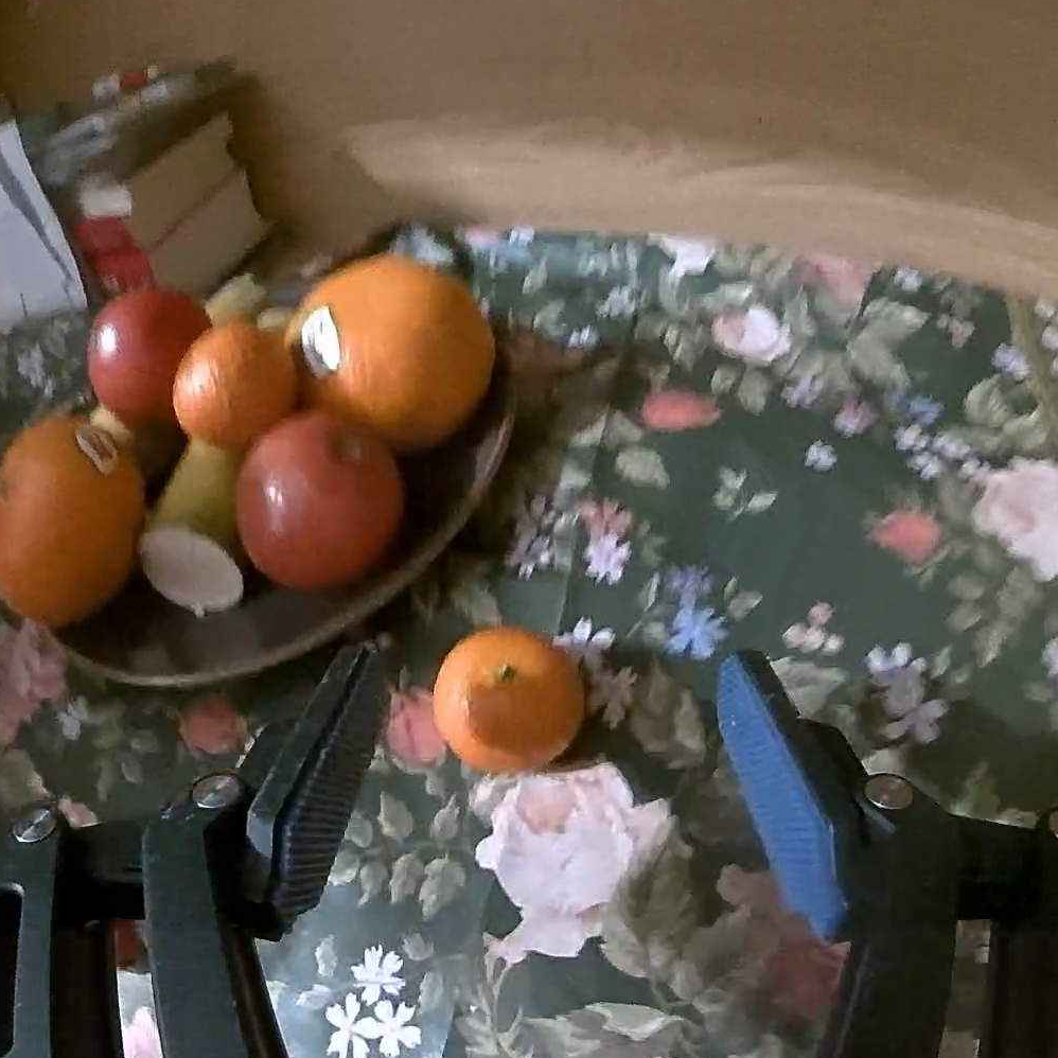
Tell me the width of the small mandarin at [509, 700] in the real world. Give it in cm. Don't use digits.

Three centimetres.

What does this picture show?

A gripper's two jaws reach over a flowery tablecloth toward a small orange citrus fruit, with a bowl of fruit nearby.

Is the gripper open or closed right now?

The gripper is open.

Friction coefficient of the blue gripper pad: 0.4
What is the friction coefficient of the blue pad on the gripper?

The blue pad's friction coefficient is 0.4.

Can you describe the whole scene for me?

A dark green tablecloth printed with roses and small flowers covers a table, and a dark bowl full of red and orange fruit sits on the left. A single small orange citrus fruit lies on the cloth between the jaws of a black gripper, one of which has a blue pad. Behind the bowl there are what look like thick books and papers in front of a plain brownish background.

